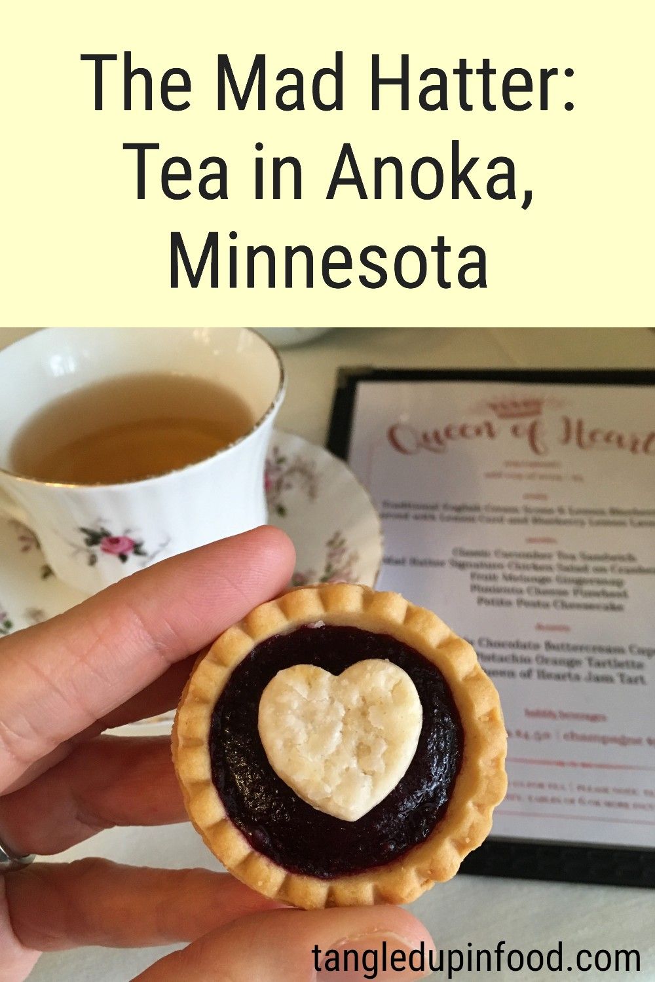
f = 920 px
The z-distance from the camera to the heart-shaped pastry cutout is 130 millimeters.
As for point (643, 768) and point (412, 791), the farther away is point (643, 768).
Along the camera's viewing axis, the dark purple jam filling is 130 millimeters out.
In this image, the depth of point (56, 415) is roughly 189 millimeters.
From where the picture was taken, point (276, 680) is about 133 millimeters away.
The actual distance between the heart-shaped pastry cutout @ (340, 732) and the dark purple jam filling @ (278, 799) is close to 13 millimeters.
